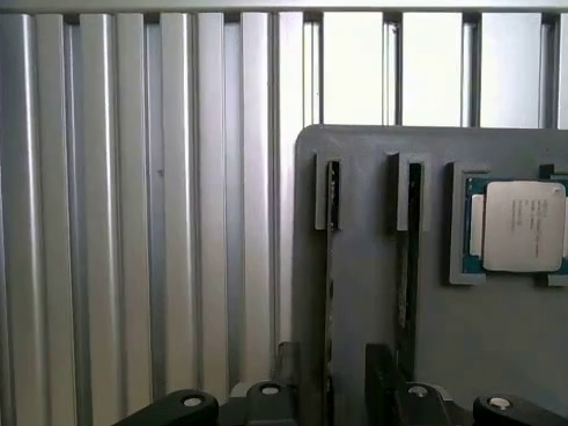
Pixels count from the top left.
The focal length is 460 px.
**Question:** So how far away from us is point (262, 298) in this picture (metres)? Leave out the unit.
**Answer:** 0.23

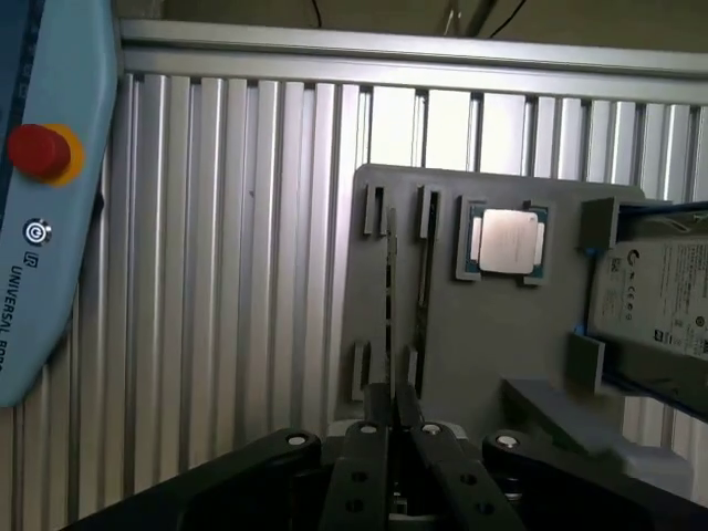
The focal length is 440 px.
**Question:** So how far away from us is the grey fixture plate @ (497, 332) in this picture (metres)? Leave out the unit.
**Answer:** 0.31

